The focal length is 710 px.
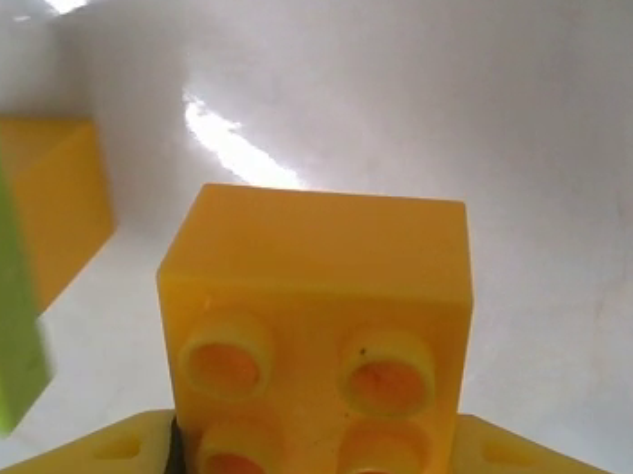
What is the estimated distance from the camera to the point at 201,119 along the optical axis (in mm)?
165

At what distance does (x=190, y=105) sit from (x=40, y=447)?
0.452 feet

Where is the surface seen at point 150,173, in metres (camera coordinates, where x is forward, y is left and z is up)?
(0.175, 0.041, 0.016)

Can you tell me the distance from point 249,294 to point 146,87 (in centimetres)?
10.4

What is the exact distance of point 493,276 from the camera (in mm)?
171

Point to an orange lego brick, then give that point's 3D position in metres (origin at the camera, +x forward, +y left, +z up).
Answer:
(314, 359), at (0.075, 0.000, -0.013)

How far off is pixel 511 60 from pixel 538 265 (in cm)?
5.0

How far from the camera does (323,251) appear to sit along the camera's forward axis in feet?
0.250

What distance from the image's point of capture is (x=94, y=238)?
17.5 cm

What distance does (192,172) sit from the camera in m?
0.172

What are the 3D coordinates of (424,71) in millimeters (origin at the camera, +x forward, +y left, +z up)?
(149, -23, 35)

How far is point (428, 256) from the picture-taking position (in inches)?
2.99

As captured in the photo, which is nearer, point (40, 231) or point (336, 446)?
point (336, 446)

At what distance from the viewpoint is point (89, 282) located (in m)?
0.195

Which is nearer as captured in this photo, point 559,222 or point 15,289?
point 15,289

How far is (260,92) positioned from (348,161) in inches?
1.00

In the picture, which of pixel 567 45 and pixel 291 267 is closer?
pixel 291 267

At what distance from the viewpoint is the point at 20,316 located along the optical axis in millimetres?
143
